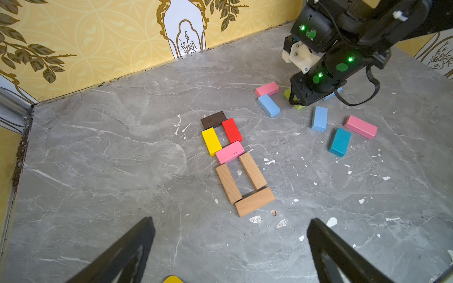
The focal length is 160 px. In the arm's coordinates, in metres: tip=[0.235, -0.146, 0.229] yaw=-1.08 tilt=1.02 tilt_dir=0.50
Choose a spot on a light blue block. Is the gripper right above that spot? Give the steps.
Light blue block: at (266, 102)
Spot straight below the gripper: (231, 236)
Offset right in the picture ≈ 0.097 m
Offset up in the picture ≈ 0.279 m
Picture right, in the arm's axes = (cos(yaw), sin(yaw)) = (cos(-1.08), sin(-1.08)) = (0.471, -0.882)
Picture up, in the arm's axes = (-sin(yaw), cos(yaw)) = (0.882, 0.471)
Move = offset right × picture right + offset up × picture up = 0.097 × (0.471, -0.882) + 0.279 × (0.882, 0.471) = (0.292, 0.046) m
New position = tip + move = (0.235, -0.146) + (0.292, 0.046) = (0.527, -0.100) m
Distance to move = √(0.292² + 0.046²) = 0.296 m
Lined up (within 0.02 m)? 0.296 ≥ 0.02, so no
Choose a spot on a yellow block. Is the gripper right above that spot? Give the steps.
Yellow block: at (211, 139)
Spot straight below the gripper: (231, 236)
Offset right in the picture ≈ -0.043 m
Offset up in the picture ≈ 0.179 m
Picture right, in the arm's axes = (cos(yaw), sin(yaw)) = (cos(-1.08), sin(-1.08)) = (0.471, -0.882)
Picture up, in the arm's axes = (-sin(yaw), cos(yaw)) = (0.882, 0.471)
Move = offset right × picture right + offset up × picture up = -0.043 × (0.471, -0.882) + 0.179 × (0.882, 0.471) = (0.138, 0.122) m
New position = tip + move = (0.235, -0.146) + (0.138, 0.122) = (0.373, -0.024) m
Distance to move = √(0.138² + 0.122²) = 0.184 m
Lined up (within 0.02 m)? 0.184 ≥ 0.02, so no
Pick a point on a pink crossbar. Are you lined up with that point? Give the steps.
Pink crossbar: at (356, 125)
Spot straight below the gripper: (231, 236)
Offset right in the picture ≈ 0.293 m
Offset up in the picture ≈ 0.205 m
Picture right, in the arm's axes = (cos(yaw), sin(yaw)) = (cos(-1.08), sin(-1.08)) = (0.471, -0.882)
Picture up, in the arm's axes = (-sin(yaw), cos(yaw)) = (0.882, 0.471)
Move = offset right × picture right + offset up × picture up = 0.293 × (0.471, -0.882) + 0.205 × (0.882, 0.471) = (0.319, -0.162) m
New position = tip + move = (0.235, -0.146) + (0.319, -0.162) = (0.554, -0.308) m
Distance to move = √(0.319² + (-0.162)²) = 0.358 m
Lined up (within 0.02 m)? 0.358 ≥ 0.02, so no
